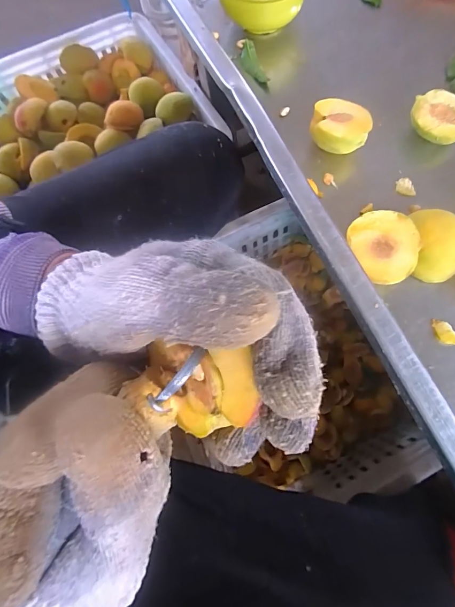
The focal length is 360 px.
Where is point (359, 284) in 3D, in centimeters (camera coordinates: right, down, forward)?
(10.3, -1.6, 26.7)

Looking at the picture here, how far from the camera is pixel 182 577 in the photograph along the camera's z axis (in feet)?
0.824

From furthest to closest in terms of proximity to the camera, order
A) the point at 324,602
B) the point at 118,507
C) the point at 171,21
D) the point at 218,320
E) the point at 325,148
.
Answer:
the point at 171,21 > the point at 325,148 > the point at 324,602 > the point at 118,507 > the point at 218,320

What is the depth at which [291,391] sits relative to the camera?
132 mm

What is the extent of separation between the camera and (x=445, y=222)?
284mm

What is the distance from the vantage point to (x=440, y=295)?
306 millimetres

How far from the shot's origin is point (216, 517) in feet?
0.914

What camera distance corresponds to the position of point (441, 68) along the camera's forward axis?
35.5 centimetres

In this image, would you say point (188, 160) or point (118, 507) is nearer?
point (118, 507)

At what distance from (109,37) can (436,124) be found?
57.8 cm

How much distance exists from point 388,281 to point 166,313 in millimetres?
217

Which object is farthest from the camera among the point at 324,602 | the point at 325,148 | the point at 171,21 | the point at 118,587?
the point at 171,21

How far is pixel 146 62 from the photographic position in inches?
22.54

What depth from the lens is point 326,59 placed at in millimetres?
373

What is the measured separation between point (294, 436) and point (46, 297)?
0.137 metres

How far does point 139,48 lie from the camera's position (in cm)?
56.6

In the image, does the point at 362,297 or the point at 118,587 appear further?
the point at 362,297

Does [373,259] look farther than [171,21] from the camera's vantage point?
No

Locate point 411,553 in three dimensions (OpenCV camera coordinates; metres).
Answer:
(0.115, 0.152, 0.233)

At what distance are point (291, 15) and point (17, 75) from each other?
477 millimetres

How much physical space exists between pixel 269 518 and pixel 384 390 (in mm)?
345

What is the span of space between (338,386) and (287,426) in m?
0.467

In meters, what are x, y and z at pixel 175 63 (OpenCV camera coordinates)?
(-0.088, -0.408, 0.561)
